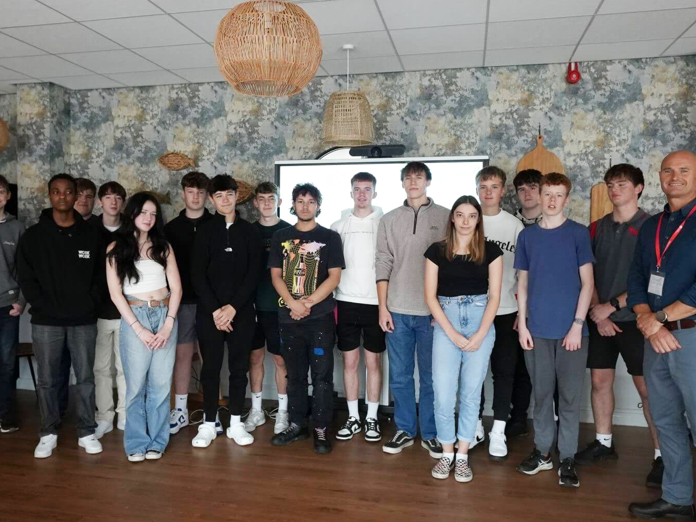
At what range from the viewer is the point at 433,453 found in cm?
369

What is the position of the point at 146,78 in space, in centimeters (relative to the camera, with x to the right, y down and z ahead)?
(-183, -166, 529)

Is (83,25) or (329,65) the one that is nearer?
(83,25)

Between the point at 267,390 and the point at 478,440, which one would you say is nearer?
the point at 478,440

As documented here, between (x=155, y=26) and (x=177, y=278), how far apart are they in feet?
5.71

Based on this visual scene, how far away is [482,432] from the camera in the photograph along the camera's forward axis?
402cm

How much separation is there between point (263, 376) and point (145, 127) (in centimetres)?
282

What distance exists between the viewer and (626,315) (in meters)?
3.55

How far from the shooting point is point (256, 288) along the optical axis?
3.83 metres

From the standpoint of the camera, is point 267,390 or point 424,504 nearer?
point 424,504

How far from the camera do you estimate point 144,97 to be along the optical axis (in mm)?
5612

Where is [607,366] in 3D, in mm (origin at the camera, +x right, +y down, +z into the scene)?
(1548, 631, 3715)

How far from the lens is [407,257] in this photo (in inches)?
145

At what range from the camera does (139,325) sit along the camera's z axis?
341cm

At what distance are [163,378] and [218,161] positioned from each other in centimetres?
258

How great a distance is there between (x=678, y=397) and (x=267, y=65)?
2.44 m

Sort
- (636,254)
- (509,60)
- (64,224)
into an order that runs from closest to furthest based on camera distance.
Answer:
(636,254) < (64,224) < (509,60)

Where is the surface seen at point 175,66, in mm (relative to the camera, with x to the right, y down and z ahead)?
(-1452, -1634, 4929)

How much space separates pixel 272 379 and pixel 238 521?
2.32m

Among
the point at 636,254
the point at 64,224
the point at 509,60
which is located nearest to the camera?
the point at 636,254

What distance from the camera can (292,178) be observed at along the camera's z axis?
16.8ft

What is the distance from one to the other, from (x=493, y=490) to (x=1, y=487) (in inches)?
105

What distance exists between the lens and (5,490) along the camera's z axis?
3.10 m
